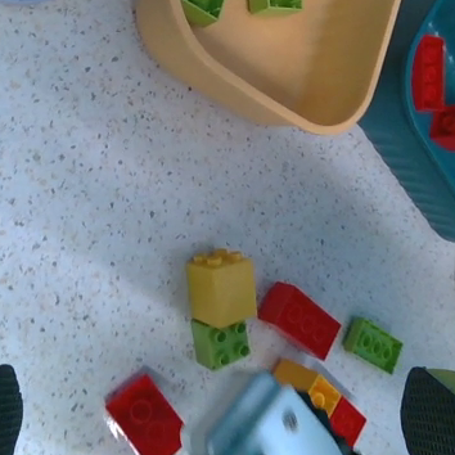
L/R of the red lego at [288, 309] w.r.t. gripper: right
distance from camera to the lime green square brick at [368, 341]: 0.42 m
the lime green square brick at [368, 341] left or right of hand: right
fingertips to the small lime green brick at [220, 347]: 0.24 m
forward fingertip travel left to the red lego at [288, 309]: 0.22 m
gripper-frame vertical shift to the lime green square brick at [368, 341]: 0.22 m down
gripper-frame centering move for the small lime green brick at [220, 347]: 0.01 m right, then 0.16 m down
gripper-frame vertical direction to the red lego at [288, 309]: down
